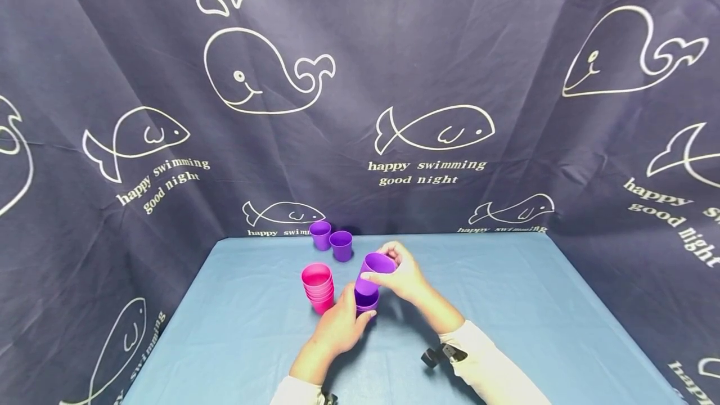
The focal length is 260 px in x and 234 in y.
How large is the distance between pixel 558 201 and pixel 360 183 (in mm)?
524

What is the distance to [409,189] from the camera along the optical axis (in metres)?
0.648

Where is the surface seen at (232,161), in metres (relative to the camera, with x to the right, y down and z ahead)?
(-0.287, -0.107, 0.625)

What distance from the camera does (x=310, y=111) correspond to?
501mm

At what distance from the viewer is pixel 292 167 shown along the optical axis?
619 millimetres

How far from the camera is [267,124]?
0.531 meters

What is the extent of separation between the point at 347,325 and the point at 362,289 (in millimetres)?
82

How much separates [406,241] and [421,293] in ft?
1.093

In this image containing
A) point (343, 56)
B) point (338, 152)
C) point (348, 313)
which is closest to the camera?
point (343, 56)

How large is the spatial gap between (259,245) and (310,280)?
34.0 cm

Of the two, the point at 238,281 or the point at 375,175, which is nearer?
the point at 375,175

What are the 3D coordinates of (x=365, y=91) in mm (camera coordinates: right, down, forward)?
(21, -219, 472)

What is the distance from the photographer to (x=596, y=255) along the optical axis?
0.611 metres

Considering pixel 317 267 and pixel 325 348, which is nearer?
pixel 325 348

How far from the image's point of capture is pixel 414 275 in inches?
19.13

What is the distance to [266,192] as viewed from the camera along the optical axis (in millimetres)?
697

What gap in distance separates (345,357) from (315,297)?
14.7cm

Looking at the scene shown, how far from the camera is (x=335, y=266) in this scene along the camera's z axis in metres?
0.734

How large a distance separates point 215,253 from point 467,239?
750mm

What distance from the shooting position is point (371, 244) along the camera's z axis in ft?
2.522

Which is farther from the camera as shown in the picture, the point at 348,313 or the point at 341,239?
the point at 341,239

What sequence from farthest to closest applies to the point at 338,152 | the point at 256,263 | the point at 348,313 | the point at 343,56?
the point at 256,263 > the point at 338,152 > the point at 348,313 > the point at 343,56

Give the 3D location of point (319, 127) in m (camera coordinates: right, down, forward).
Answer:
(-0.069, -0.165, 0.526)
